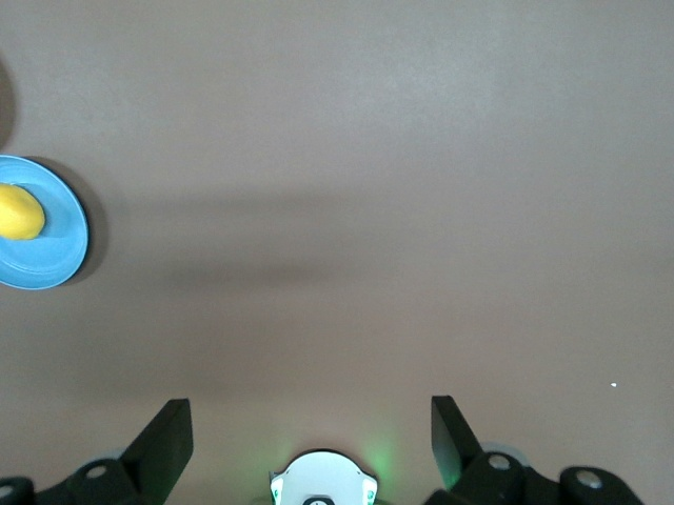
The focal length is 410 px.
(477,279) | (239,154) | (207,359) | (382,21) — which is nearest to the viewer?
(382,21)

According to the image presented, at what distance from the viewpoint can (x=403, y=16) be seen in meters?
0.510

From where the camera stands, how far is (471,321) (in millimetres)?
631

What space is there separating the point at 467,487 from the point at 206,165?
21.95 inches

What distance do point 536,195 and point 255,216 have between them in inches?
15.78

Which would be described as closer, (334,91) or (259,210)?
(334,91)

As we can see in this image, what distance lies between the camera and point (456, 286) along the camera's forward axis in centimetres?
61.4

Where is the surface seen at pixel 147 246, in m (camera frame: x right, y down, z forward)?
(-0.290, -0.011, 0.614)

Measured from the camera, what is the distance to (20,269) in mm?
615

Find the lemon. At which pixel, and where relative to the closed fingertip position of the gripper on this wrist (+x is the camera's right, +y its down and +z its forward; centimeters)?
(19, 211), offset (-42.4, -11.7, 38.4)

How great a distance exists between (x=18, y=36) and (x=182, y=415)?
2.098 feet

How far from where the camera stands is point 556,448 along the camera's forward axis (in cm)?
69.5

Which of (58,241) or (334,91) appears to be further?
(58,241)

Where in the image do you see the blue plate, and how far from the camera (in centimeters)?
(53, 253), 60.9 centimeters

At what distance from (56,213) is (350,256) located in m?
0.436

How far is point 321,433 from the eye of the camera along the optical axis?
2.306 ft

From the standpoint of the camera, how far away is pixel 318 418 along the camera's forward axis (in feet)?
2.275

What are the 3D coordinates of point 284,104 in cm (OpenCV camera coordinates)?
(-7.4, -20.1, 54.7)

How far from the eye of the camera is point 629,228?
57.9 cm
